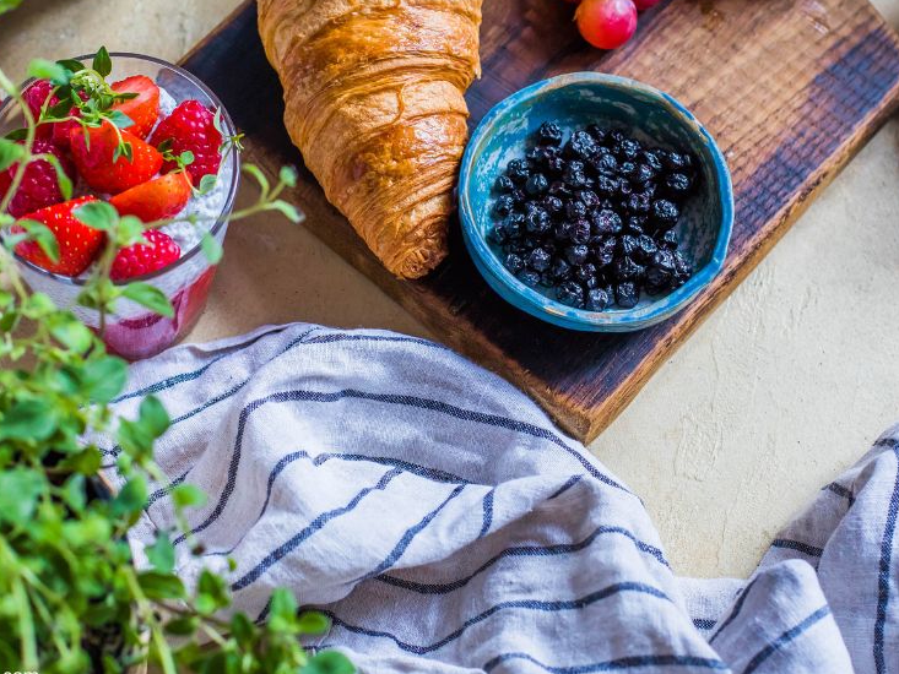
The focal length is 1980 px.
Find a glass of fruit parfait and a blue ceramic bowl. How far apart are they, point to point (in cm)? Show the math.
Glass of fruit parfait: pixel (130, 183), depth ≈ 64.5 cm
Blue ceramic bowl: pixel (570, 115), depth ≈ 70.8 cm
Gap across the image ≈ 14.9 cm
Depth gap = 70.8 − 64.5 = 6.3 cm
Total distance = √(gap across the image² + depth gap²) = √(14.9² + 6.3²) = 16.2 cm
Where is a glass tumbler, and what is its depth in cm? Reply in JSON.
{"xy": [188, 232], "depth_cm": 64.2}
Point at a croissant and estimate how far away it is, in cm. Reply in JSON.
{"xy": [382, 39], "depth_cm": 67.6}
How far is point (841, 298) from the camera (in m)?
0.72
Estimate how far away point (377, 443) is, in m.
0.67
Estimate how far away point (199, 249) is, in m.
0.63
